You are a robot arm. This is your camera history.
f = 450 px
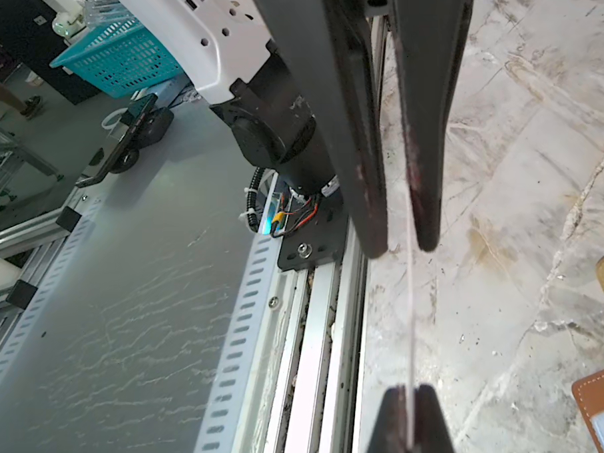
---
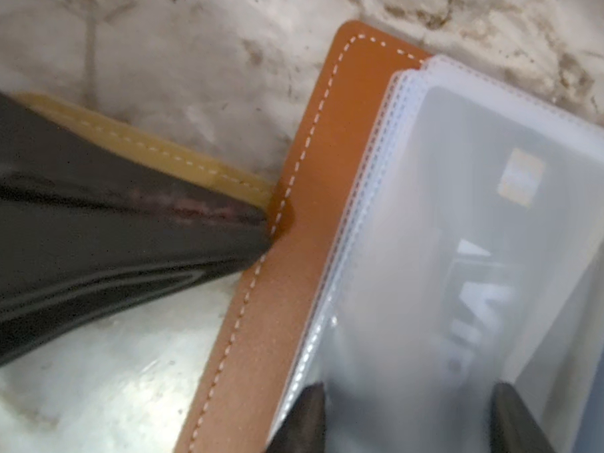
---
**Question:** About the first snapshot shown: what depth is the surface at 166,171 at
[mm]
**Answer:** Looks like 724 mm.

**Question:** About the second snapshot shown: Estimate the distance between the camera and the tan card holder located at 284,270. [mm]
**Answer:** Depth: 109 mm.

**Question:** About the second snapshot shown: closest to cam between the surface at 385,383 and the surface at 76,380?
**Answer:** It's the surface at 385,383.

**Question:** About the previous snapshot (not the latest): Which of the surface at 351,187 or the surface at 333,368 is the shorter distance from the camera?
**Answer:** the surface at 351,187

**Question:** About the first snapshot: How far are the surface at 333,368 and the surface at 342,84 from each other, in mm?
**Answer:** 301 mm

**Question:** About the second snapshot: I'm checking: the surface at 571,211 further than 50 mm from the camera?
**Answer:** Yes.

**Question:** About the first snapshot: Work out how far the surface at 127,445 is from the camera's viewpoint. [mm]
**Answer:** Maybe 460 mm.

